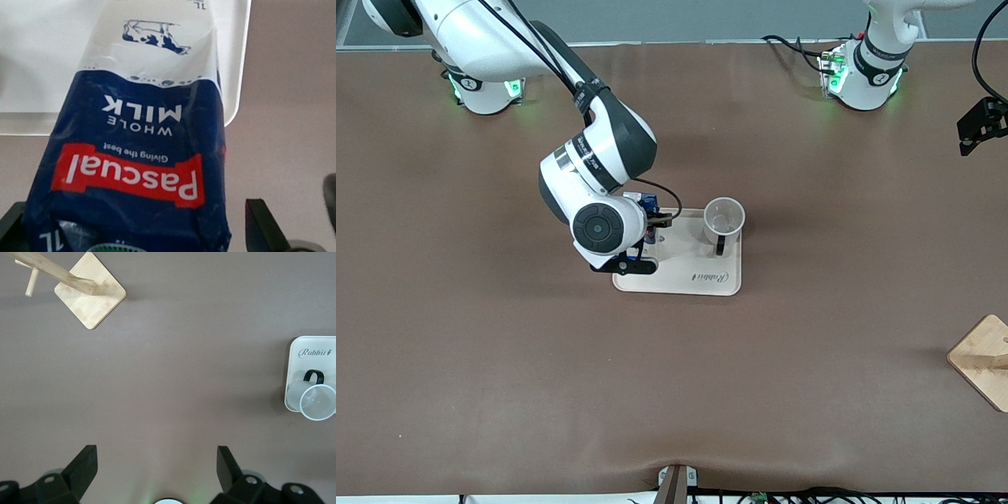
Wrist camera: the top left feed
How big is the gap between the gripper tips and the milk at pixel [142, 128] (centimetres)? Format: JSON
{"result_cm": 3.9}
